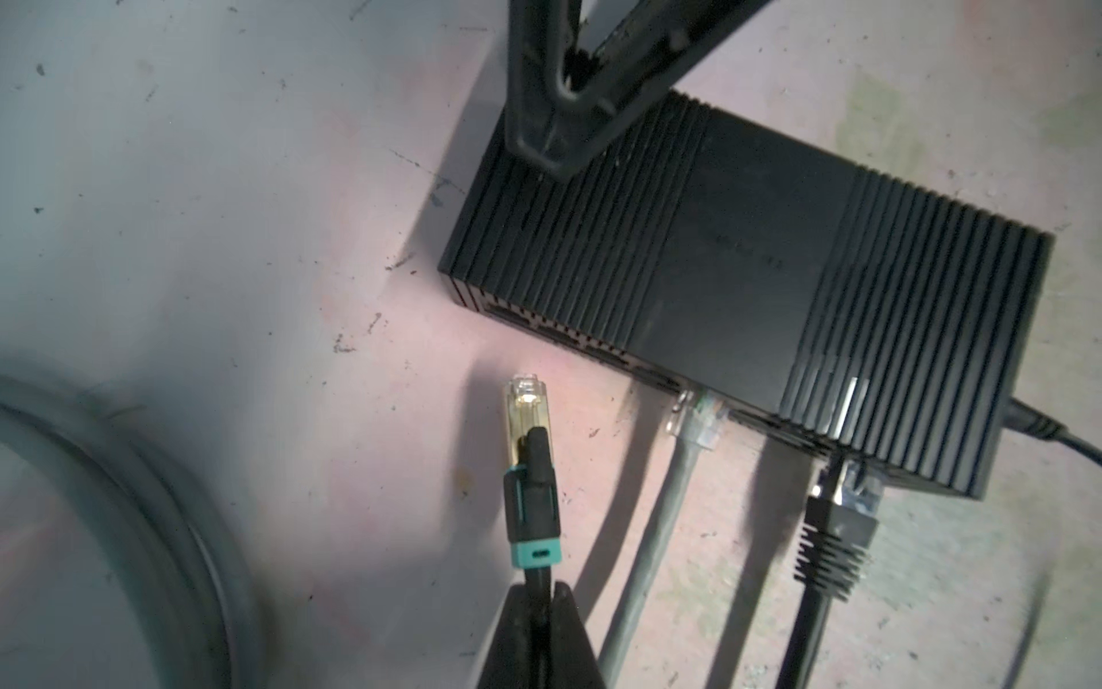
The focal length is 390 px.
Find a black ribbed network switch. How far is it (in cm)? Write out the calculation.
Position in the image: (729, 262)
Edges: (708, 387), (800, 142)
Size in pixels = sqrt((800 - 708)**2 + (387 - 142)**2) = 262 px
True size ~ 7.0 cm
Depth = focal length * true size / size in pixels = 390 * 7.0 / 262 = 10.4 cm
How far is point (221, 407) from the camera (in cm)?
12.1
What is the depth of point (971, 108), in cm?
13.2
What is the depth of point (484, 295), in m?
0.10
